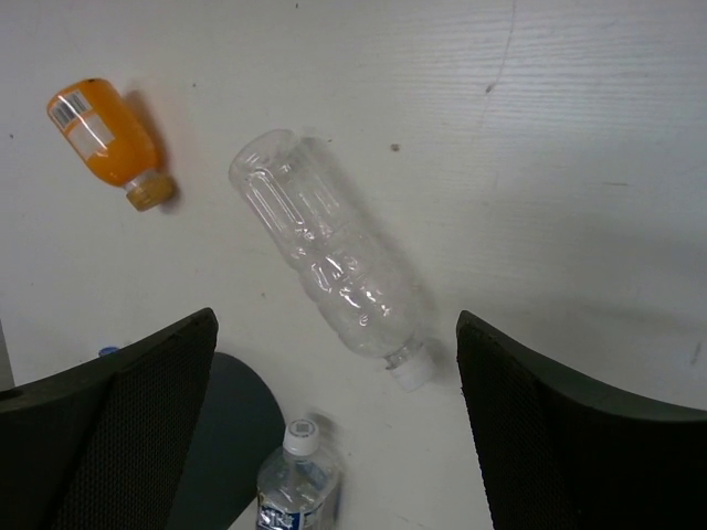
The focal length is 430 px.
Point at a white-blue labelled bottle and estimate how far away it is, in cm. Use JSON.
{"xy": [296, 484], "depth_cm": 38.2}
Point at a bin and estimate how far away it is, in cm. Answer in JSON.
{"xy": [234, 436], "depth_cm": 40.2}
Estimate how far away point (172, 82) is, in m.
0.404
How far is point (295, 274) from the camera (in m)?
0.387
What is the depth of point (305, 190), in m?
0.353
